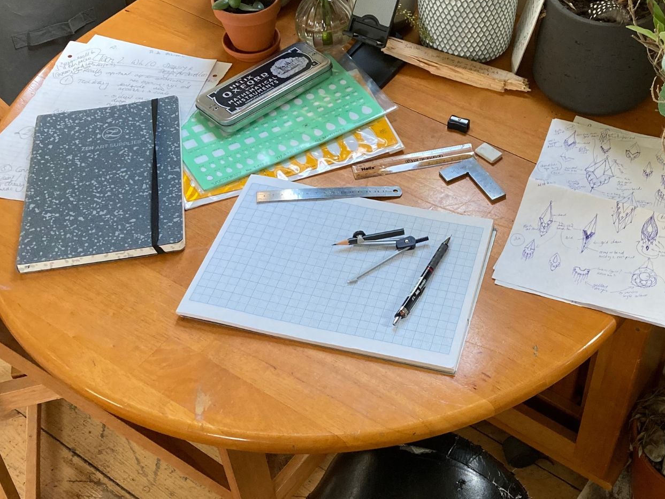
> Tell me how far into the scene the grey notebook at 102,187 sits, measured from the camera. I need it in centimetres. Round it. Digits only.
131
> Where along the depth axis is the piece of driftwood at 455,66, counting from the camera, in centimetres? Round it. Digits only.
147
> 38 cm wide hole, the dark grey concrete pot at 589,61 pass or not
Yes
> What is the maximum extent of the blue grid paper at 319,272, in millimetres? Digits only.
296
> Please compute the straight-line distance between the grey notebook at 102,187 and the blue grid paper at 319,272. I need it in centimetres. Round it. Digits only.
29
